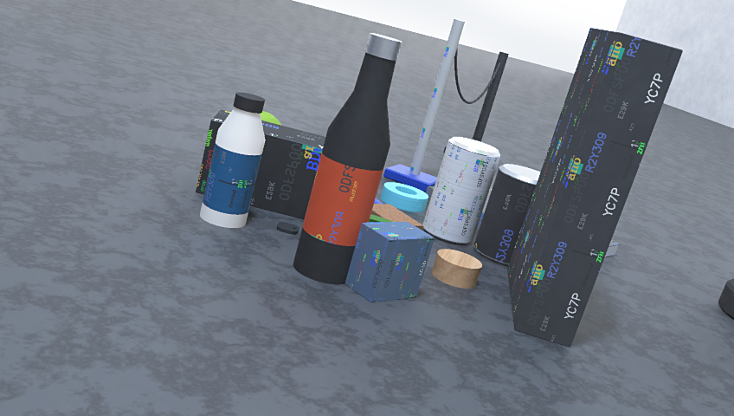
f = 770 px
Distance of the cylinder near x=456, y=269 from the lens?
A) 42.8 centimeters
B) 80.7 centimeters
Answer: B
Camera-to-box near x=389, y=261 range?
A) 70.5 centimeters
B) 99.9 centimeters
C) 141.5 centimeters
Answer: A
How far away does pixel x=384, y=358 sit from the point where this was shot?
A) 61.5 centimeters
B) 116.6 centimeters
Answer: A
